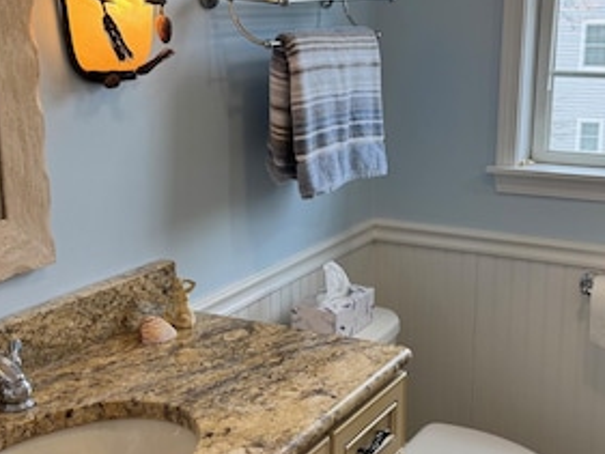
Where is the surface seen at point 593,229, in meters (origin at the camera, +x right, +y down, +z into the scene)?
(0.82, 0.01, 2.53)

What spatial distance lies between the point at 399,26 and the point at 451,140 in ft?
1.22

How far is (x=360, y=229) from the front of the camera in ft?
9.18

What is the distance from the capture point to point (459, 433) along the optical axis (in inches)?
94.3

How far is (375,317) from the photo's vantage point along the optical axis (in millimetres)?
2499

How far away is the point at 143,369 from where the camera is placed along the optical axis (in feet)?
5.46

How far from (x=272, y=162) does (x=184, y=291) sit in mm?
397

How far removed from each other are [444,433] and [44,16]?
1.45 m

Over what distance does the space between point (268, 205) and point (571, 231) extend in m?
0.89

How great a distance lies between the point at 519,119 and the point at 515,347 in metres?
0.68

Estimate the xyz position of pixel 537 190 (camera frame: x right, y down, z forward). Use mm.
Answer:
(674, -104, 2587)

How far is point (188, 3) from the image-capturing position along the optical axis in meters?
1.97

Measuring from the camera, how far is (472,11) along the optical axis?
259 centimetres

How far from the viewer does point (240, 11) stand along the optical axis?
6.95ft

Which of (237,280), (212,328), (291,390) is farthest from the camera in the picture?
(237,280)

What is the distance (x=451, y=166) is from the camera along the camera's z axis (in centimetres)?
272

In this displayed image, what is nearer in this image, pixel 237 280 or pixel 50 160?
pixel 50 160

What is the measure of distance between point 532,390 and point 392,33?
1.15 metres

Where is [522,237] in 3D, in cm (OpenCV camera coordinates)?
(64, 3, 264)

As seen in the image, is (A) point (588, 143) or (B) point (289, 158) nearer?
(B) point (289, 158)

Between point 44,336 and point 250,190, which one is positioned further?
point 250,190

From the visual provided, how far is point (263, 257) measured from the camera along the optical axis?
2330 mm

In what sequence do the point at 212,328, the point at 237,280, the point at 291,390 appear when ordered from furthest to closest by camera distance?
the point at 237,280 > the point at 212,328 > the point at 291,390
